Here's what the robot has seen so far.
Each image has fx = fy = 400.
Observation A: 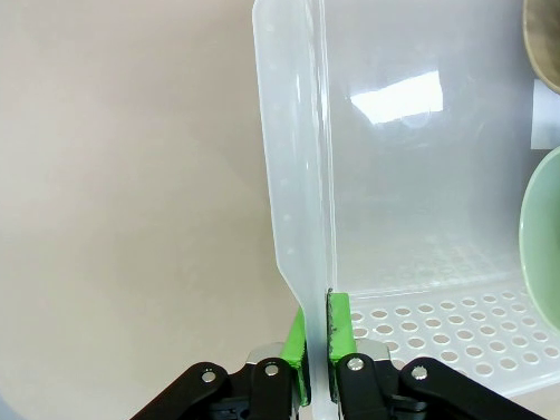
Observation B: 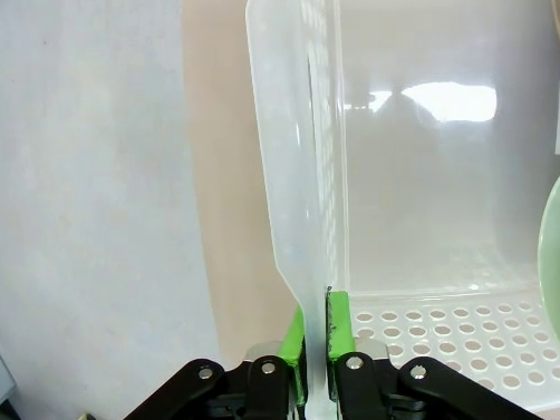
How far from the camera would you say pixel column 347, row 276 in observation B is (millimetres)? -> 226
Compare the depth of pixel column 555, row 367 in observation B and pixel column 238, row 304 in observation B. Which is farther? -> pixel column 238, row 304 in observation B
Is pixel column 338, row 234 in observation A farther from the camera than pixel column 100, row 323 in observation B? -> no
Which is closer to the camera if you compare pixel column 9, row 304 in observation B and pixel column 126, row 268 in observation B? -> pixel column 126, row 268 in observation B
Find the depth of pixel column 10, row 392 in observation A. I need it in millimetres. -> 365
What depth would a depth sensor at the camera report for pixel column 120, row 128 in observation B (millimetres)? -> 1337
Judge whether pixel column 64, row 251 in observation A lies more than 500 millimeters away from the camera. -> no
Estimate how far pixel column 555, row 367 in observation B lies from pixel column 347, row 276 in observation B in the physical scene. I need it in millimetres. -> 124
